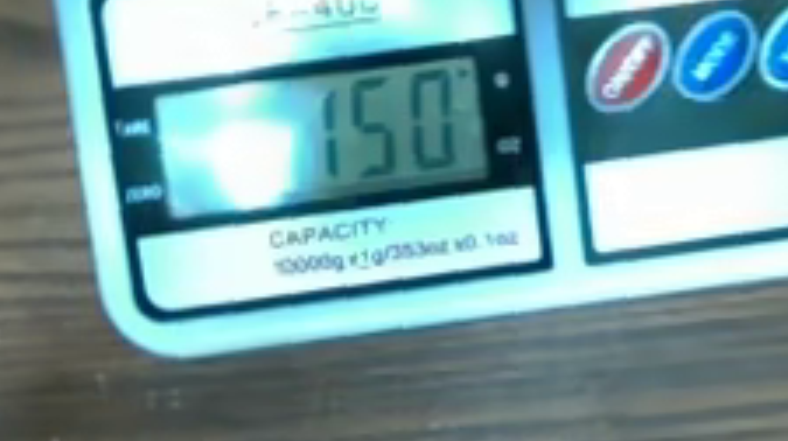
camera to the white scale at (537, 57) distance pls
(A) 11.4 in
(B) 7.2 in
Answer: (B) 7.2 in
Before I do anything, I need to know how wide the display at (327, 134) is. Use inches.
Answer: 0.8 in.
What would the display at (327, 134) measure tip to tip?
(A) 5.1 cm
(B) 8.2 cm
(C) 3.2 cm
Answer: (A) 5.1 cm
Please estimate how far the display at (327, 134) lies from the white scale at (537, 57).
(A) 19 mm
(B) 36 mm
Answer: (B) 36 mm
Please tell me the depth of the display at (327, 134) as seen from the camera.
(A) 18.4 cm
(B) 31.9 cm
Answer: (A) 18.4 cm
